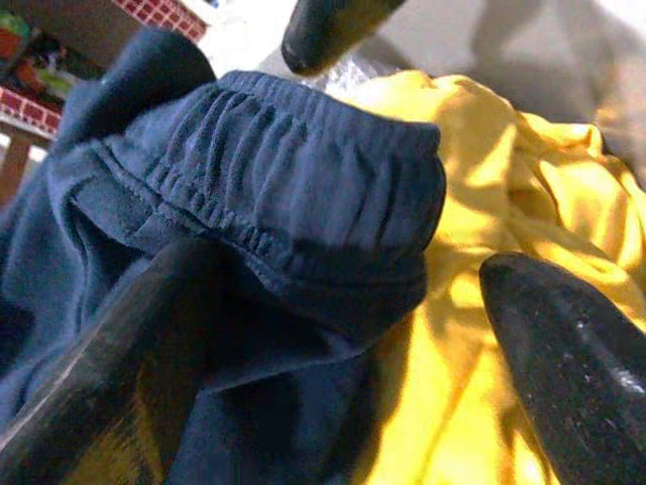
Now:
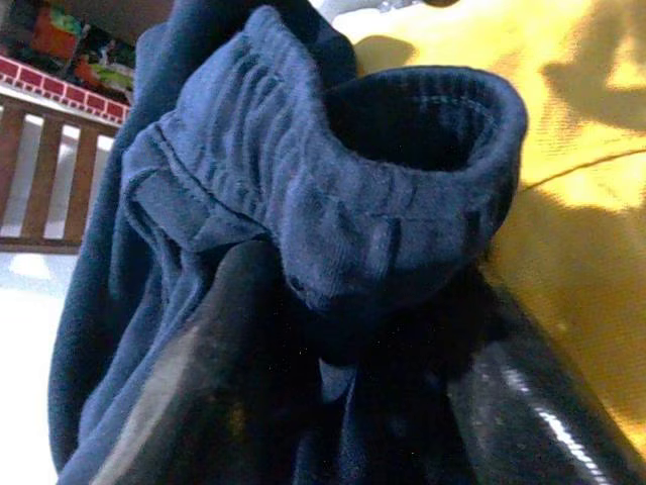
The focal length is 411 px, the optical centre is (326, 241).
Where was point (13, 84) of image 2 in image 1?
out of view
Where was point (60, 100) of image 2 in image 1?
out of view
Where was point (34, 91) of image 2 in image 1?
out of view
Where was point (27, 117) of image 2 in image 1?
out of view
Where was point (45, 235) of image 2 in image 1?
out of view
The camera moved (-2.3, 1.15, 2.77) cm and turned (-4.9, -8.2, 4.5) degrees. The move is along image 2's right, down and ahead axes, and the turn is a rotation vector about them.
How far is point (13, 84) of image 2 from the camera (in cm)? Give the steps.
Match in image 1: out of view, so can't triangulate
Estimated depth ≈ 79.7 cm
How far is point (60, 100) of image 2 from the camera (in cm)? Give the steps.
Match in image 1: out of view, so can't triangulate
Estimated depth ≈ 82.0 cm
